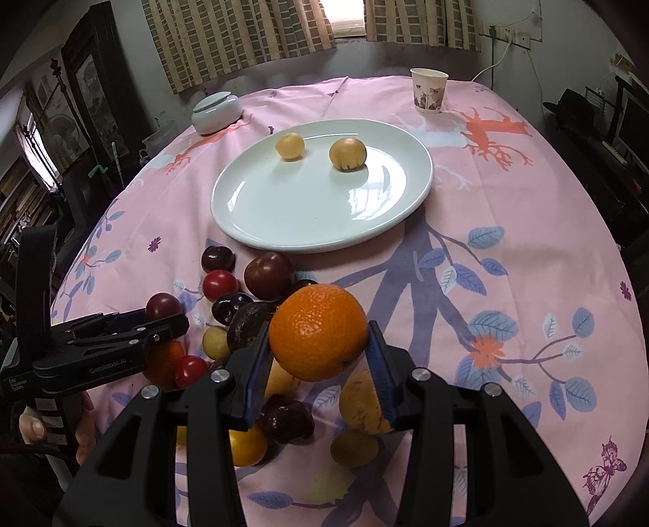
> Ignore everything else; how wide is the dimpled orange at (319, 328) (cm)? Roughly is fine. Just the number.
4
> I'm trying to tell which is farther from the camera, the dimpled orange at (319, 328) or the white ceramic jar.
white ceramic jar
